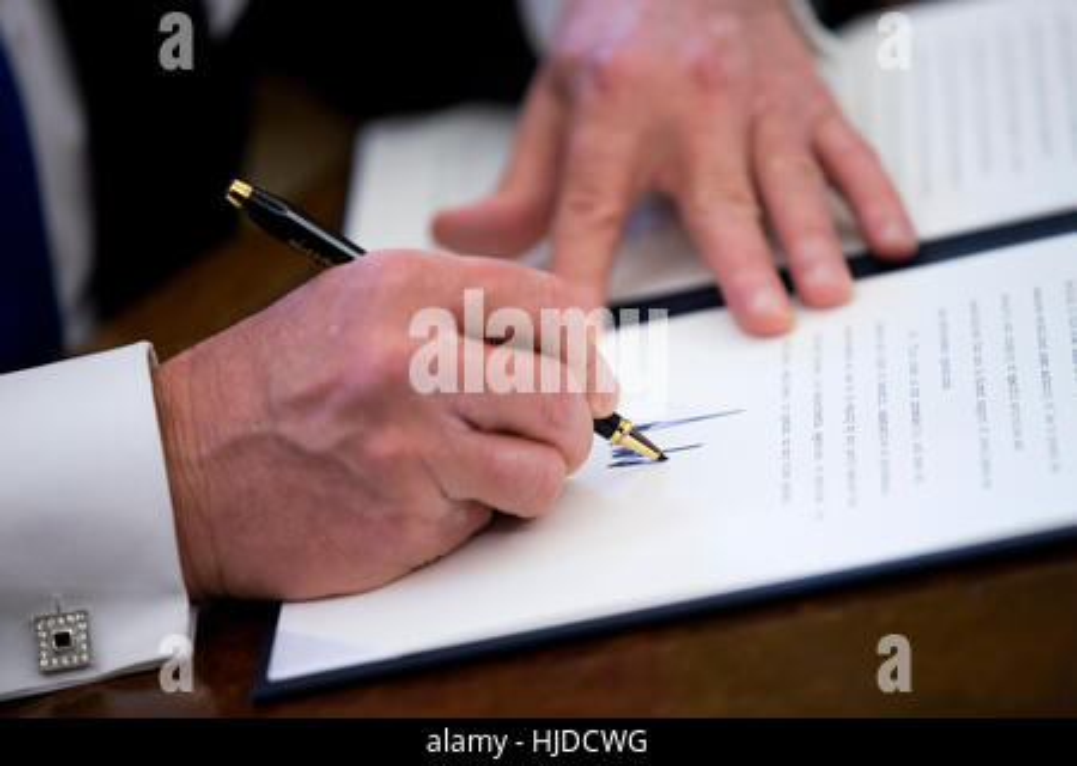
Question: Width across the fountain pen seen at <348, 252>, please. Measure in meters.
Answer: 0.009 m

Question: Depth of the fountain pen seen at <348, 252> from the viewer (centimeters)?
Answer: 46.5 cm

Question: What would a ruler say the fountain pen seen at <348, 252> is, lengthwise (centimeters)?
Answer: 13.3 cm

